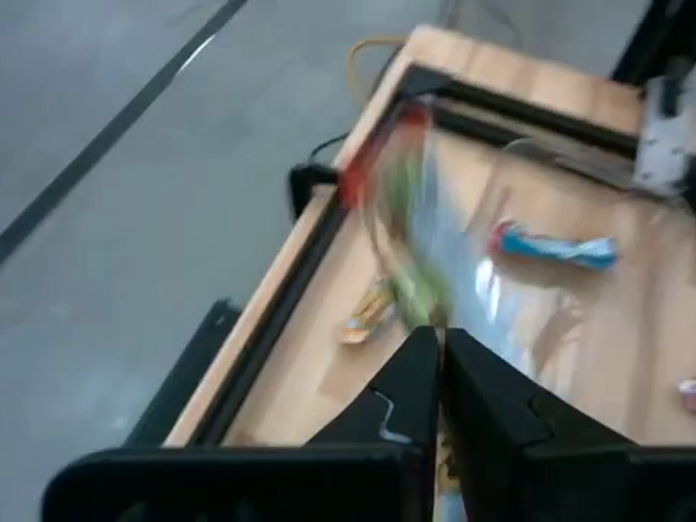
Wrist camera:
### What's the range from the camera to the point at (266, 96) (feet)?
about 5.9 ft

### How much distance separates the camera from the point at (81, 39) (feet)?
about 6.6 ft

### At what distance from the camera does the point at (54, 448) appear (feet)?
about 4.0 ft

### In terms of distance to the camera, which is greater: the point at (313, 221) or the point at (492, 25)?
the point at (492, 25)

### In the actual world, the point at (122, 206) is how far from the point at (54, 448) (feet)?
about 2.4 ft

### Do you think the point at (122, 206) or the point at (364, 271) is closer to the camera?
the point at (364, 271)

